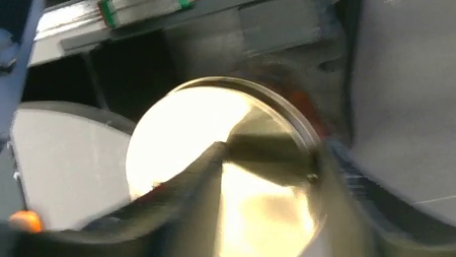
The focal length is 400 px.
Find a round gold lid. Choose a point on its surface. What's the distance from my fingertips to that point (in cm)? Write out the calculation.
Where the fingertips would meet: pixel (272, 150), depth ~ 14.9 cm
Round gold lid: pixel (270, 209), depth ~ 15.2 cm
Forward = object depth - fingertip depth = 15.2 - 14.9 = 0.3 cm
Right of the fingertips ~ -0.1 cm
Down from the fingertips ~ 2.3 cm
Straight-line distance = sqrt(forward**2 + right**2 + down**2) = sqrt(0.3**2 + (-0.1)**2 + 2.3**2) = 2.3 cm
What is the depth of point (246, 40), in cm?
9.9
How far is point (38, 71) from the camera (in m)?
0.146
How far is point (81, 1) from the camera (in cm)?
11.2
